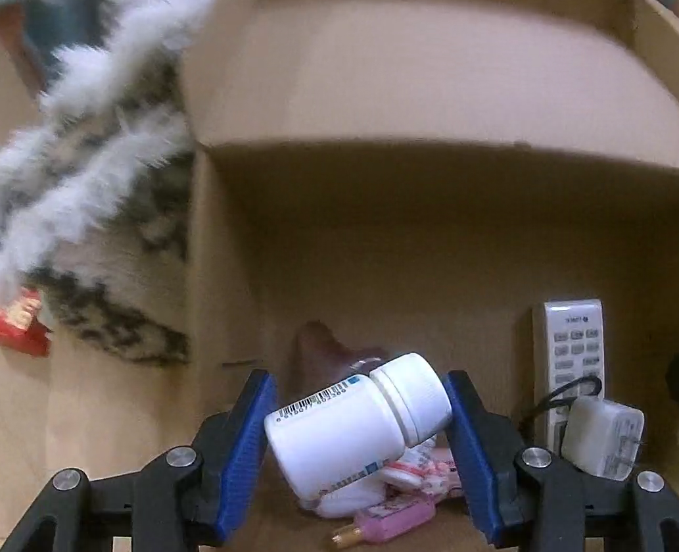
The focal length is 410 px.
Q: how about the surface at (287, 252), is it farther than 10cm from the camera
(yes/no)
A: yes
